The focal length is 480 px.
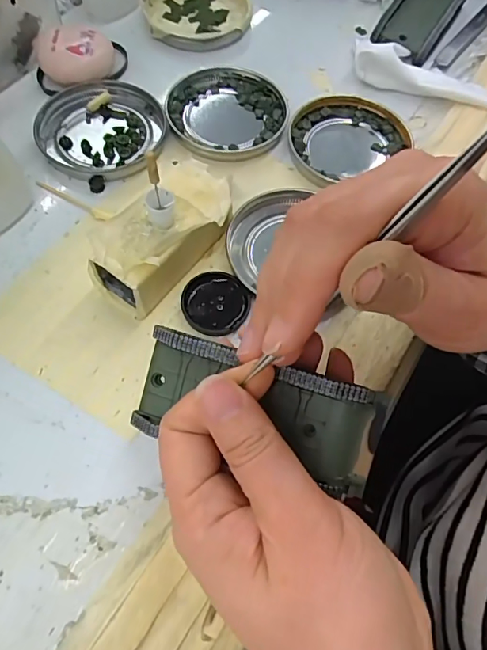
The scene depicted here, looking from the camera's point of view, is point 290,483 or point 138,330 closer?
point 290,483

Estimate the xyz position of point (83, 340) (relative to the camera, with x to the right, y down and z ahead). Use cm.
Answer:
(-8.2, 0.8, 24.5)

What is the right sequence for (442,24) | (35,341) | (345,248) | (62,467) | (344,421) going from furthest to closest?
1. (442,24)
2. (35,341)
3. (62,467)
4. (344,421)
5. (345,248)

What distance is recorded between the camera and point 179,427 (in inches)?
6.76

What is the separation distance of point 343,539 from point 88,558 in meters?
0.117

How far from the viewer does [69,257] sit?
0.876 feet

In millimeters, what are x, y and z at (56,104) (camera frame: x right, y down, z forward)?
(-123, -145, 313)

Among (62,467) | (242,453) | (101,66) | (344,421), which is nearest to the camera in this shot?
(242,453)

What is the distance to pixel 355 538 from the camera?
14.4 cm

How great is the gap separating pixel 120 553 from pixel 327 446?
0.332 feet

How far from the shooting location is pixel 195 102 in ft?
1.084

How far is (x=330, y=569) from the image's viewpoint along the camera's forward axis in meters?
0.136

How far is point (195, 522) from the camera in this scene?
156 mm

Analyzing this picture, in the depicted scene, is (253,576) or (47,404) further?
(47,404)

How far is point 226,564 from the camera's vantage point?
0.485 feet

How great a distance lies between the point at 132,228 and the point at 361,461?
15.2cm

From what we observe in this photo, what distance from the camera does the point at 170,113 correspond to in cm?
31.6

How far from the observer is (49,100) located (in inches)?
12.29

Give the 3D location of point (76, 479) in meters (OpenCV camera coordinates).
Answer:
(-0.076, 0.070, 0.215)

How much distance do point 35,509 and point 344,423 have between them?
13.9 cm

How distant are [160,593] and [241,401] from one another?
0.096 meters

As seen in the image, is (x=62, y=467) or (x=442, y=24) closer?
(x=62, y=467)

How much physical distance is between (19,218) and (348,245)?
0.219m
